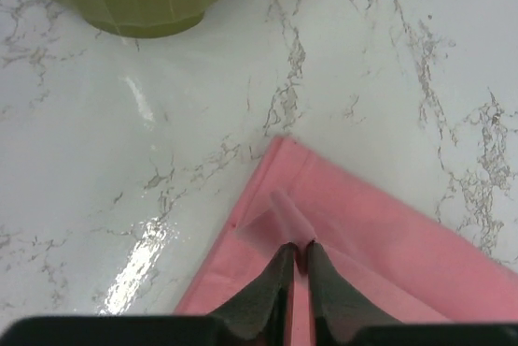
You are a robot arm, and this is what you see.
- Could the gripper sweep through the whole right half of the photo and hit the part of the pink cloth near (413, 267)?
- yes
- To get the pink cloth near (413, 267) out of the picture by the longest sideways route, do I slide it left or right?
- left
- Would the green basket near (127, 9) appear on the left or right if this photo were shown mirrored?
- right
